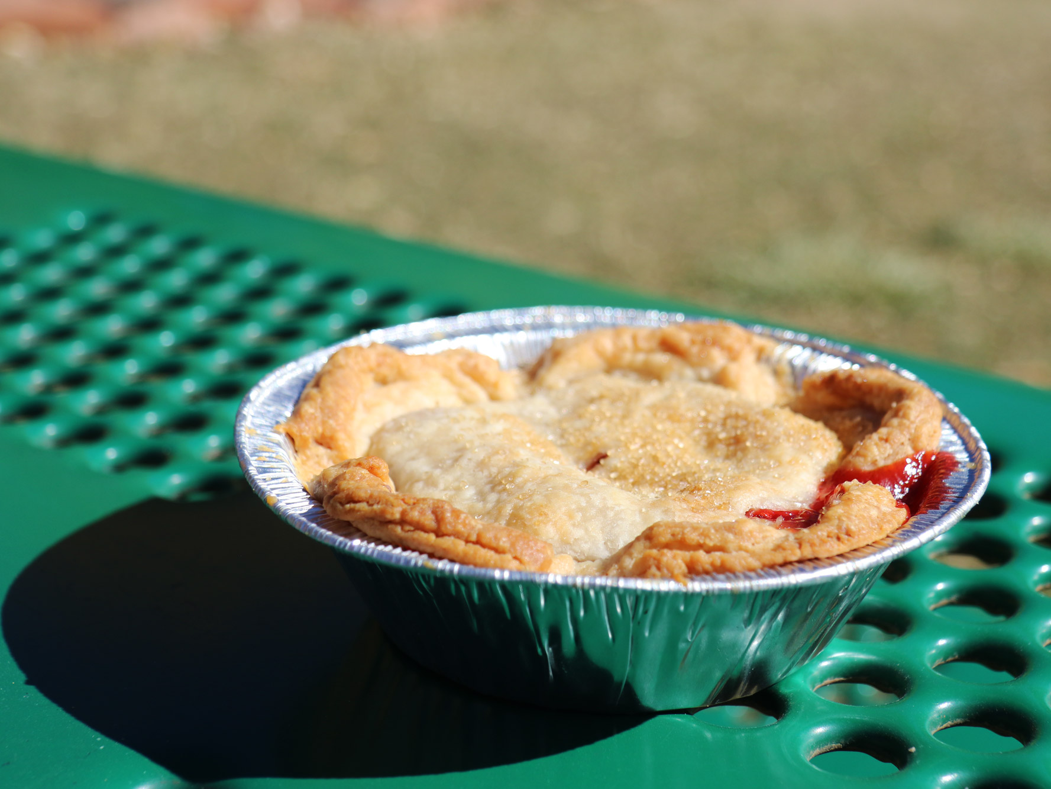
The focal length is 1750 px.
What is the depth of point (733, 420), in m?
0.331
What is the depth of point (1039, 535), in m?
0.343
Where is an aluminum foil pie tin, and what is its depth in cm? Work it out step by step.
Location: (589, 609)
Edges: (252, 485), (861, 597)
Size in the image = sqrt((861 - 252)^2 + (597 - 485)^2) = 619 px
Real size: about 10.0 cm
Depth = focal length * real size / size in the image = 1750 * 10.0 / 619 = 28.3 cm
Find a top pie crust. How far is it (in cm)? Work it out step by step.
Location: (605, 451)
Edges: (298, 451), (932, 447)
Size in the image = sqrt((932 - 298)^2 + (451 - 447)^2) = 634 px
Real size: about 11.6 cm
Depth = focal length * real size / size in the image = 1750 * 11.6 / 634 = 32.0 cm
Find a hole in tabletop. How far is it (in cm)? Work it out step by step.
Location: (863, 756)
Edges: (809, 760), (907, 752)
Size in the image = sqrt((907 - 809)^2 + (760 - 752)^2) = 98 px
Real size: about 1.6 cm
Depth = focal length * real size / size in the image = 1750 * 1.6 / 98 = 28.6 cm
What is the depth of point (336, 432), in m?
0.320
